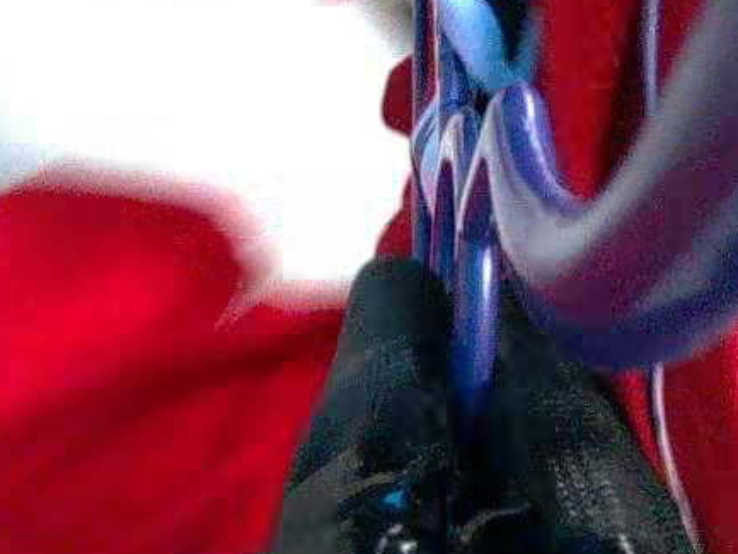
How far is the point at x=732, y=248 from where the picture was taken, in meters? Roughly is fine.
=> Depth: 0.05 meters.
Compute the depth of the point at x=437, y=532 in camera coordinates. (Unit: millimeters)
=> Roughly 57 millimeters from the viewpoint.
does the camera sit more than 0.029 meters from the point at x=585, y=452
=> Yep
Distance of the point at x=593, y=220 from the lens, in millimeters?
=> Estimated at 62 millimeters.
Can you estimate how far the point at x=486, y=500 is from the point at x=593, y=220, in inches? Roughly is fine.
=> Somewhere around 1 inch.
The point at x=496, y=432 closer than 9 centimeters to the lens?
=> Yep
